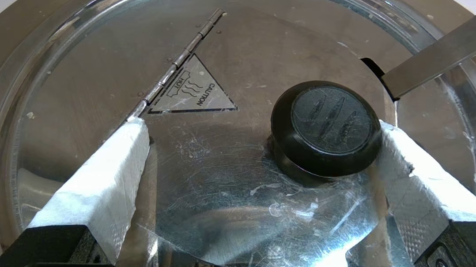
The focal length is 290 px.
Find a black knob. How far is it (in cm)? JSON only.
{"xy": [326, 123], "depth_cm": 10.8}
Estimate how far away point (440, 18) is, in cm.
16.4
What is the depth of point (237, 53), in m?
0.152
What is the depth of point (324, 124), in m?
0.108
